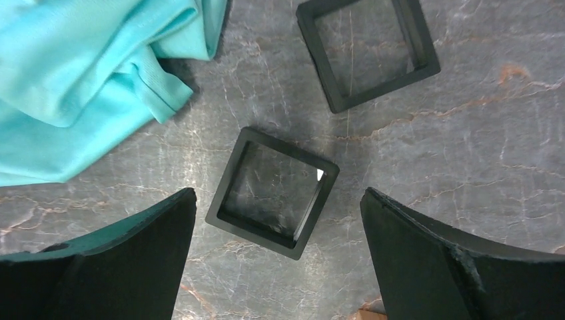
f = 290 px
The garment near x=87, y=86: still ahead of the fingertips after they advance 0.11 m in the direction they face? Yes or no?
No
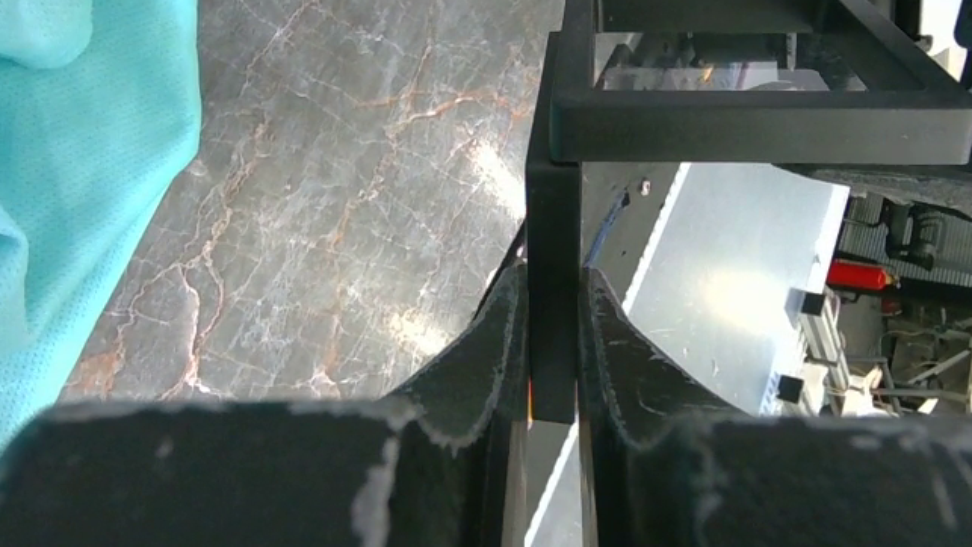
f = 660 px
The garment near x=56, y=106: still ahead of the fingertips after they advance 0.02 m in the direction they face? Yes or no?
Yes
